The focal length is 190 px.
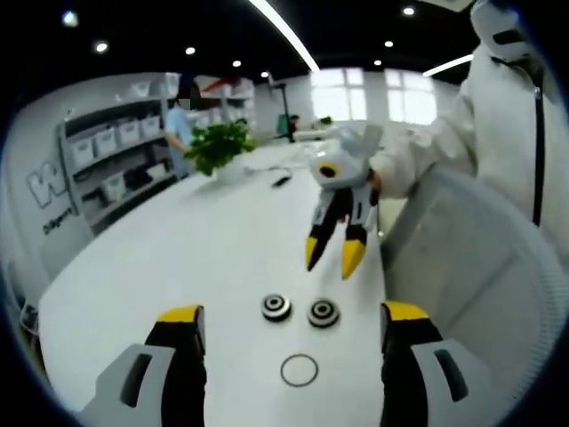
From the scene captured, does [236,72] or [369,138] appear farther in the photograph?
[236,72]

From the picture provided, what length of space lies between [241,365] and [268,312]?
0.082m

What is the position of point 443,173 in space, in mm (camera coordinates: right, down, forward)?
(238, -69, 215)

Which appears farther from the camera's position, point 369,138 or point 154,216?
point 154,216

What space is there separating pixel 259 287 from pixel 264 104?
5148 mm

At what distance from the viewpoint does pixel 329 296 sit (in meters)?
0.261

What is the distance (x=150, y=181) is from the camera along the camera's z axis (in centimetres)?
192.3

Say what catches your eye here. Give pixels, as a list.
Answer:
- loose black rubber ring [300, 368]

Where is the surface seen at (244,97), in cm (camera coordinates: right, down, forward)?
(-98.4, -264.6, 343.9)

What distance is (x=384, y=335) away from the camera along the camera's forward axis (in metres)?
0.080

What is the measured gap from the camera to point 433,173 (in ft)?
0.786

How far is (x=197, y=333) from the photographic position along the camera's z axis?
77mm

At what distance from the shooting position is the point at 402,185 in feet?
0.943

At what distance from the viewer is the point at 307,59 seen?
9.913 feet

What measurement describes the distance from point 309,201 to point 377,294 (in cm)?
36.0

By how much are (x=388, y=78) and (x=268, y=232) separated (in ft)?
17.260

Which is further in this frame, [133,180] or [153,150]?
[153,150]

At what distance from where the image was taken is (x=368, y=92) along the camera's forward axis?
12.066 feet
